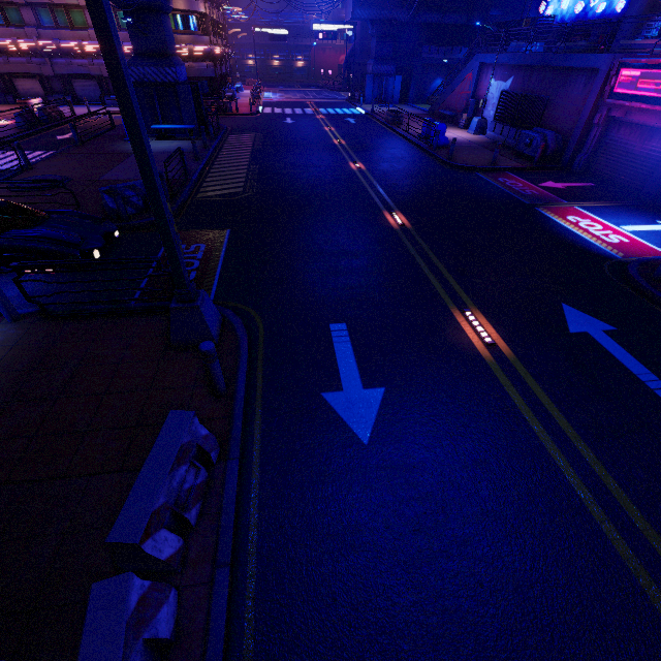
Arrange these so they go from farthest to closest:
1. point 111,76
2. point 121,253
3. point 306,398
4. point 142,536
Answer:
point 121,253 → point 306,398 → point 111,76 → point 142,536

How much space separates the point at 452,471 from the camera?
472 cm

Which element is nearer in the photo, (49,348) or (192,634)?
(192,634)

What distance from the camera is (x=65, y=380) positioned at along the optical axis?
5582 mm

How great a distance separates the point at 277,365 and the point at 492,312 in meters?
5.11

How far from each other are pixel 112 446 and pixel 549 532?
5934mm

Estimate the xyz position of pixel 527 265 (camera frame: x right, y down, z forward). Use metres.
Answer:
(5.66, -1.86, 9.50)

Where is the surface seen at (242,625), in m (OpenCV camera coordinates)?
(-0.91, 3.04, 3.40)

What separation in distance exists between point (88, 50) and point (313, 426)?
41.0 meters

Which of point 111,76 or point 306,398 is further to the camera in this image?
point 306,398

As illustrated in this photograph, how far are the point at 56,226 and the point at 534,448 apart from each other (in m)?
11.0

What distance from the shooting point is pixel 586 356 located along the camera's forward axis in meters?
6.63

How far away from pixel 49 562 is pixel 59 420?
81.2 inches

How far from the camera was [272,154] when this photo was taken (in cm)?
1914

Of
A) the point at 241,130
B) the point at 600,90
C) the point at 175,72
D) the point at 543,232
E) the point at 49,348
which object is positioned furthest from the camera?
the point at 241,130

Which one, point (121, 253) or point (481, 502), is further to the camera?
point (121, 253)

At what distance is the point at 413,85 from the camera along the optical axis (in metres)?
37.8

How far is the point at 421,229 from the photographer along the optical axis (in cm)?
1130

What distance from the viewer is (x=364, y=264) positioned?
30.6ft

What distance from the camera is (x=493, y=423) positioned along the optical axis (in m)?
5.36

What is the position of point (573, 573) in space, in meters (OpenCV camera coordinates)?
(2.81, 2.81, 3.81)

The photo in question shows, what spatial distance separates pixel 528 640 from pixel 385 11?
46583mm

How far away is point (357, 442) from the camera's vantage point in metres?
5.04
